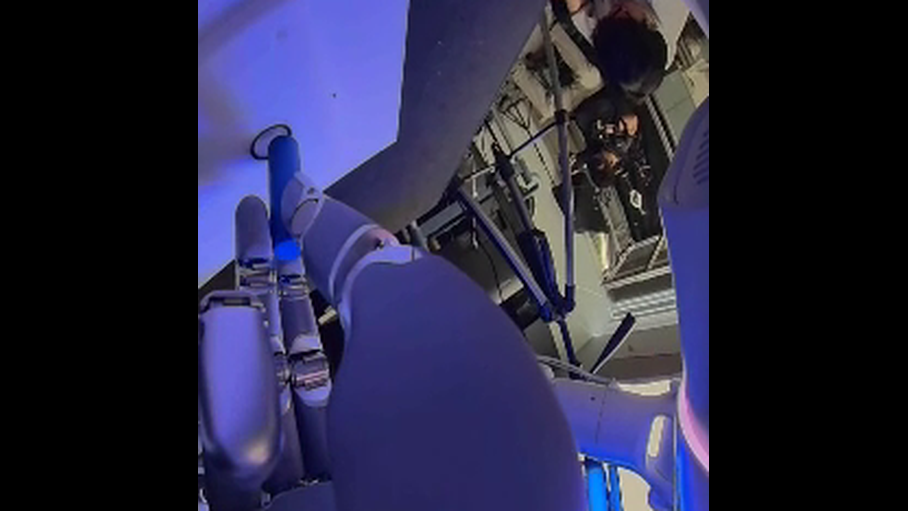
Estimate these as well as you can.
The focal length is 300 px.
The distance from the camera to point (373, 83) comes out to 155 mm.
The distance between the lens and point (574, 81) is 2447 mm.
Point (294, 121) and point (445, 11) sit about 94 mm from each other.
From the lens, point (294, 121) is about 126 mm away.
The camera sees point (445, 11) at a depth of 148 mm.
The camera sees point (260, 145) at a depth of 115 mm.
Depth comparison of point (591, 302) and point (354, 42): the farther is point (591, 302).
